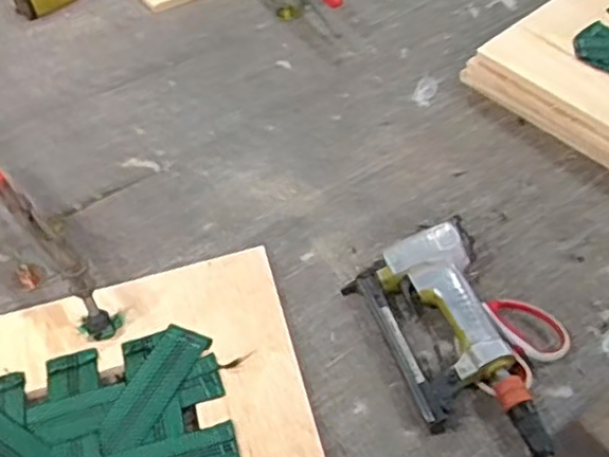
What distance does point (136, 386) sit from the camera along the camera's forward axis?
0.687 meters

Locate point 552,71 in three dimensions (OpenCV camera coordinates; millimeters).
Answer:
(300, -189, 857)

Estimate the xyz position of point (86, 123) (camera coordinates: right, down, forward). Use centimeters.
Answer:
(-27.5, -13.4, 96.5)

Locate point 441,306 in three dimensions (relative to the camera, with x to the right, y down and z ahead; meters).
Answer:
(0.136, 0.077, 0.702)

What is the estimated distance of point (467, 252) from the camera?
0.719 meters

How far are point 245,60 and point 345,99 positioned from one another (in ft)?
0.573

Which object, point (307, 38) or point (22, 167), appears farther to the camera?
point (307, 38)

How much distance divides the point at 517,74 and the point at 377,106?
185 millimetres

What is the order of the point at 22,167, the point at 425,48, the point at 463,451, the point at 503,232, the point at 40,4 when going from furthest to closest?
the point at 40,4 > the point at 425,48 > the point at 22,167 > the point at 503,232 > the point at 463,451

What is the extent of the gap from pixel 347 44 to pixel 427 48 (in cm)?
11.5

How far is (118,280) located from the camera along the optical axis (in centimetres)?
78.9

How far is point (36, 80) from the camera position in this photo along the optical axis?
1.037 metres

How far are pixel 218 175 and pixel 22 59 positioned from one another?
387 mm

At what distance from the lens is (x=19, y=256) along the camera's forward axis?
0.824m

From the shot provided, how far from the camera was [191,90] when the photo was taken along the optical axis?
99.9cm

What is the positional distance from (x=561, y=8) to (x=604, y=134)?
8.65 inches

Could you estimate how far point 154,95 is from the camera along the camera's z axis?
0.991 metres

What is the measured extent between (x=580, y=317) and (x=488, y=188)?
0.192 m

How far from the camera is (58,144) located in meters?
0.944

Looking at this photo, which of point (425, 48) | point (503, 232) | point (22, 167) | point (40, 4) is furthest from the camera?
point (40, 4)

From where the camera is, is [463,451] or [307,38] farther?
[307,38]

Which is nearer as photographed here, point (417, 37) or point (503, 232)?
point (503, 232)

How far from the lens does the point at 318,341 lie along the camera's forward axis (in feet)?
2.327
